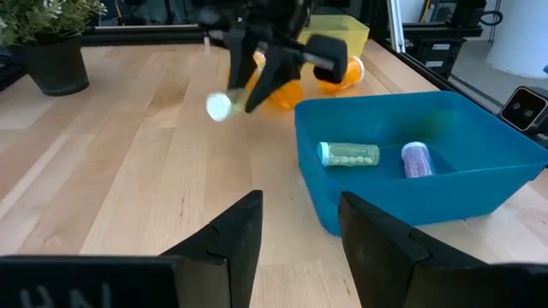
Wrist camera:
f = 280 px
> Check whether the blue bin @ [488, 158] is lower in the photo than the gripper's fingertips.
No.
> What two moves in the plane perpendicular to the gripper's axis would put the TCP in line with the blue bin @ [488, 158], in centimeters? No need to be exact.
To center the blue bin @ [488, 158] on the tool axis, the gripper moves 19 cm right and 4 cm down.
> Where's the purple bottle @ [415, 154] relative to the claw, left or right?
The purple bottle @ [415, 154]? right.
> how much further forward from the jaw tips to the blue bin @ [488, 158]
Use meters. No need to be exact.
Around 0.15 m forward.
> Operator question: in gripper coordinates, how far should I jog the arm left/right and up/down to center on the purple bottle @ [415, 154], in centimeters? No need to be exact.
The sideways and vertical offset from the gripper's axis to the purple bottle @ [415, 154] is 13 cm right and 4 cm down.
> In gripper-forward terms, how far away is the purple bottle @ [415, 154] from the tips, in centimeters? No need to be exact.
About 17 cm, forward only.
